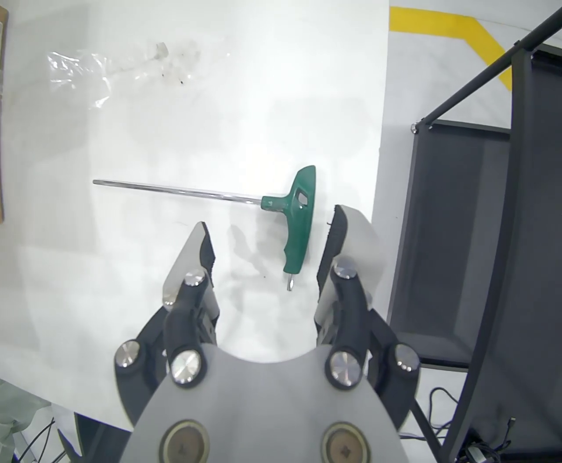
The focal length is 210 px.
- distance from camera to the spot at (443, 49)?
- approx. 66.4 centimeters
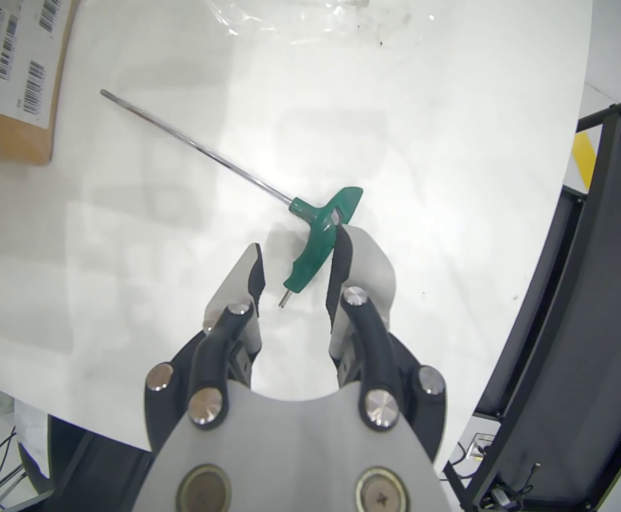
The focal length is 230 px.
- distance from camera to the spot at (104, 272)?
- approx. 16.2 centimeters
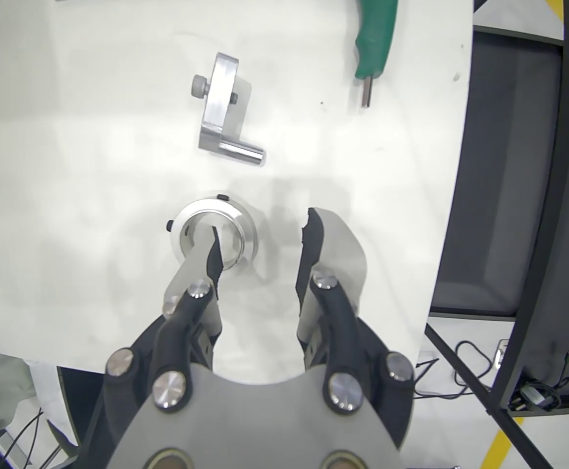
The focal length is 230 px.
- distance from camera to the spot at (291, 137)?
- approx. 12.6 centimeters
